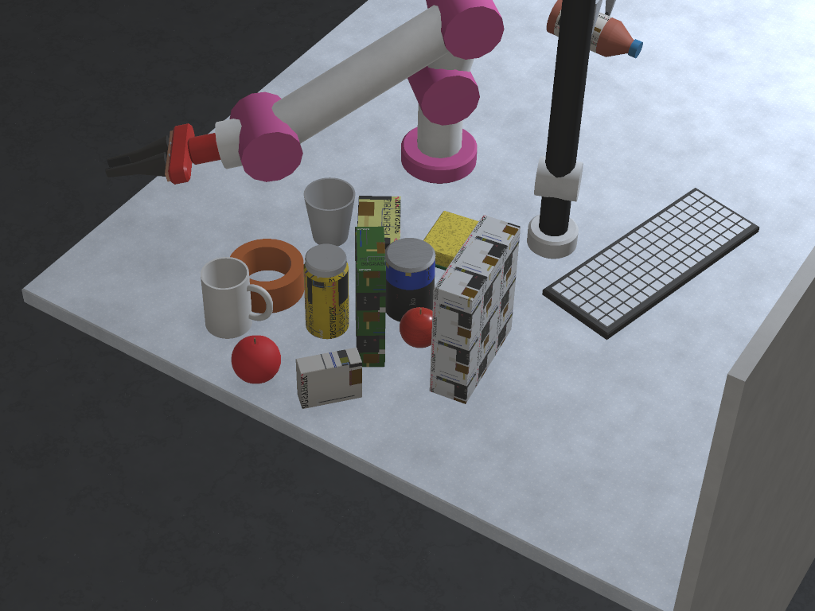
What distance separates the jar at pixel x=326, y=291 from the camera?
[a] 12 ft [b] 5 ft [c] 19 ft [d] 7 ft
d
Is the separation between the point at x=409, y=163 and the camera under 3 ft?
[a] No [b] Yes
a
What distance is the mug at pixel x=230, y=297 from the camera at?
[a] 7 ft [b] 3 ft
a
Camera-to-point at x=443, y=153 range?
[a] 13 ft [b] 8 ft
b
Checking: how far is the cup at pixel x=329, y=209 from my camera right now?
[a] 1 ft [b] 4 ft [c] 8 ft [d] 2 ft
c
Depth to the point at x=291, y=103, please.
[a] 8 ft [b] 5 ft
a
